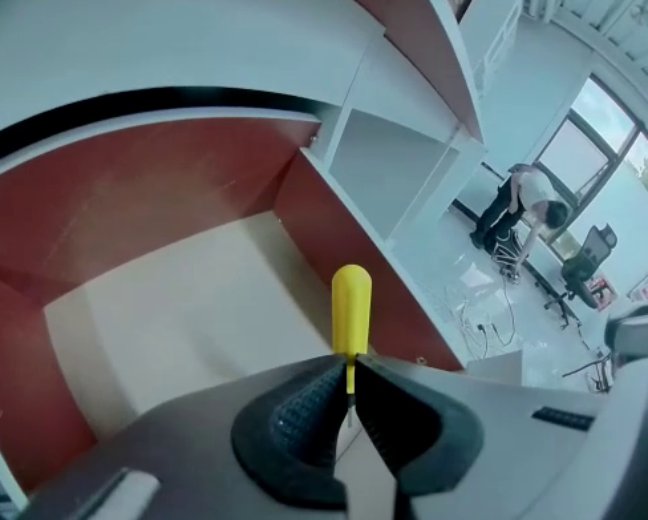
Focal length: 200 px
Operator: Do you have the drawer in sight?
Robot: Yes
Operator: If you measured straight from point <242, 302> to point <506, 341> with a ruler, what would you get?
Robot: 155.9 cm
